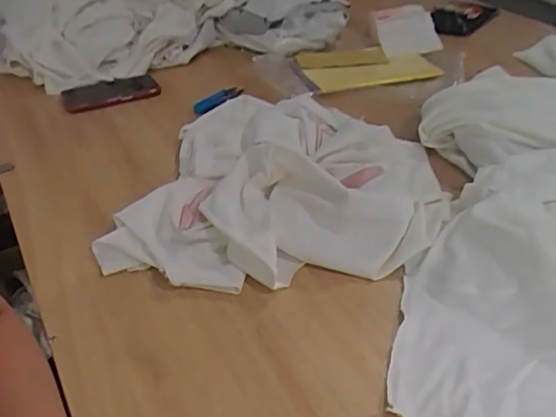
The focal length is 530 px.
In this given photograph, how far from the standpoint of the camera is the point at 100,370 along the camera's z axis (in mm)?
491

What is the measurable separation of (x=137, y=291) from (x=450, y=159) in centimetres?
47.1

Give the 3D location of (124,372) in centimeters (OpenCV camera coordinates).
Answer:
(-14.2, 15.2, 49.0)

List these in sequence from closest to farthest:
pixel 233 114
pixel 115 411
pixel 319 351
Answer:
pixel 115 411 → pixel 319 351 → pixel 233 114

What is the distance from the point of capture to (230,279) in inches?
22.64

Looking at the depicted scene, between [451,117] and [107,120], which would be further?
[107,120]

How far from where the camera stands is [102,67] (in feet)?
3.383

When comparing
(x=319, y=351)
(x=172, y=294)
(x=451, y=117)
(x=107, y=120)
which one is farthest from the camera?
(x=107, y=120)

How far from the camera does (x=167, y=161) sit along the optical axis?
78.6 centimetres

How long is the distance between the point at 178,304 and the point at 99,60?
2.197 ft

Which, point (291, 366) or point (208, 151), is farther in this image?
point (208, 151)

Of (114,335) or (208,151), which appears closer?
(114,335)

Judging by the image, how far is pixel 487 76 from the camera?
2.662 ft

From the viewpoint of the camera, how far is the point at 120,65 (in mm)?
1045

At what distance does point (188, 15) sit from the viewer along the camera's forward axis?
1.137m

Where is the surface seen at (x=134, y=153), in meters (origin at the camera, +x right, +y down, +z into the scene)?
(-0.222, -0.085, 0.815)

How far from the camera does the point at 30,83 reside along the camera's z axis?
988 millimetres

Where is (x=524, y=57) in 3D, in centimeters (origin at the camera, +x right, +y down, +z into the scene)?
(48.6, -29.7, 104.6)

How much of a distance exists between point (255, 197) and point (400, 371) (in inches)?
10.00

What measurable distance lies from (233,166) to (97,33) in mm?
548

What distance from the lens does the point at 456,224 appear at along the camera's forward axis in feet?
1.912

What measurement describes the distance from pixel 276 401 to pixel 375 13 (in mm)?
1046

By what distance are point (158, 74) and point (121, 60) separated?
76 millimetres
